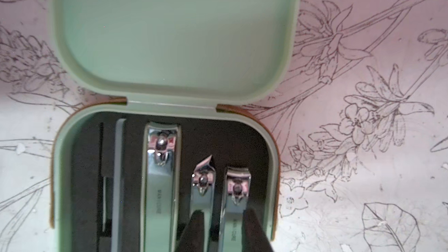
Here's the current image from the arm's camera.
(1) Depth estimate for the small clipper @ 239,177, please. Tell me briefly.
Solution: That's 11.7 cm.
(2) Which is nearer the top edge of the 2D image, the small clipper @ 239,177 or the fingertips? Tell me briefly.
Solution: The small clipper @ 239,177 is nearer the top of the 2D image than the fingertips.
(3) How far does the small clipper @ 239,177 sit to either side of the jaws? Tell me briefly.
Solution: It comes to 0.7 cm right.
